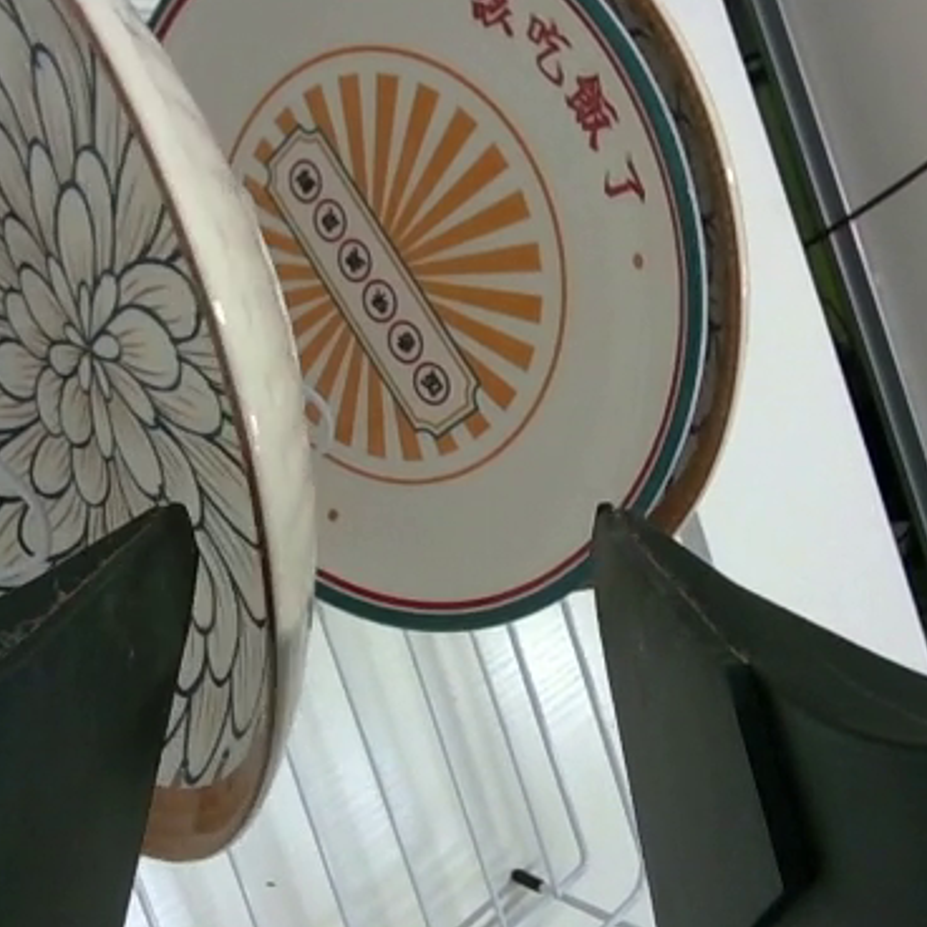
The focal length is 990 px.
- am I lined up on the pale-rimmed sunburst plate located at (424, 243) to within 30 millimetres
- no
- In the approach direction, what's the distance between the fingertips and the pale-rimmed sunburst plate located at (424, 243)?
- Roughly 126 millimetres ahead of the tips.
